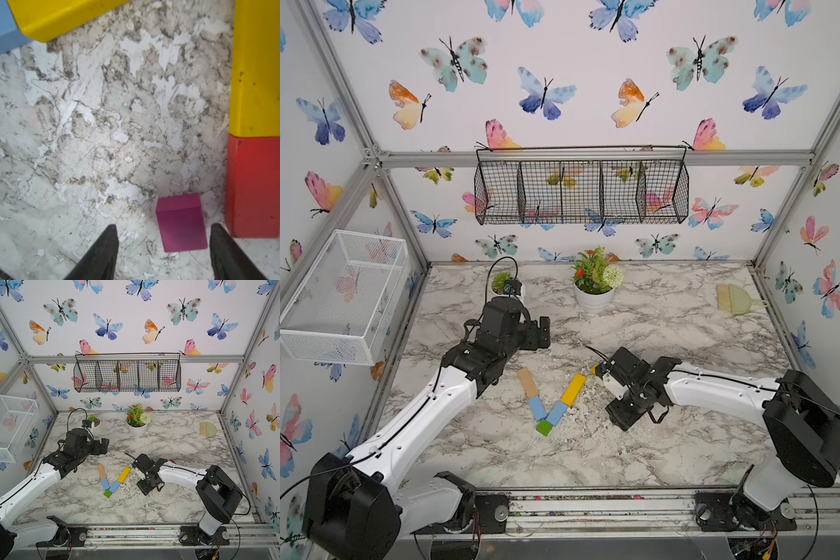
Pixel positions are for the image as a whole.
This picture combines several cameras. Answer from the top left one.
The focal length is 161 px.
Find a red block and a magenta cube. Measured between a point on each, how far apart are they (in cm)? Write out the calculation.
Red block: at (257, 184), depth ≈ 9.3 cm
Magenta cube: at (181, 224), depth ≈ 10.4 cm
Difference across the image ≈ 5.0 cm
Depth difference = 10.4 - 9.3 = 1.1 cm
Distance = sqrt(difference across the image^2 + depth difference^2) = sqrt(5.0^2 + 1.1^2) = 5.1 cm
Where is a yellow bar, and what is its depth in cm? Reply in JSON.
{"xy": [267, 67], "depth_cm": 7.9}
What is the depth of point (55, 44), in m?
0.101
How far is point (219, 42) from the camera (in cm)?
9.2
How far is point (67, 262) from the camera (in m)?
0.140
